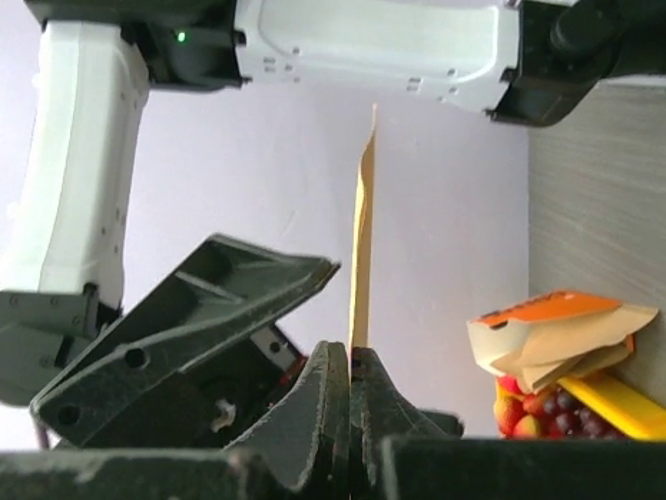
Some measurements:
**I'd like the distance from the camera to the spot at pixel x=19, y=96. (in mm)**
681 millimetres

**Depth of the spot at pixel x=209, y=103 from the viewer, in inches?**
27.7 inches

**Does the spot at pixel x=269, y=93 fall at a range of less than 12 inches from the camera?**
no

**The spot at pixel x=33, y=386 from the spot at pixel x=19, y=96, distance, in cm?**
50.7 centimetres

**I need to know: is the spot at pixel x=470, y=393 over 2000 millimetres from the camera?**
no

